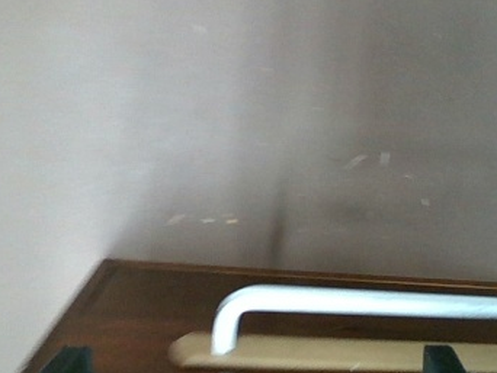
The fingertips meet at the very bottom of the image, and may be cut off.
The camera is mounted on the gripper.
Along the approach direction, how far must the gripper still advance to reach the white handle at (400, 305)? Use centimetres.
12
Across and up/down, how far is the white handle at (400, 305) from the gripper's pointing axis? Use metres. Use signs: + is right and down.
0.06, 0.02
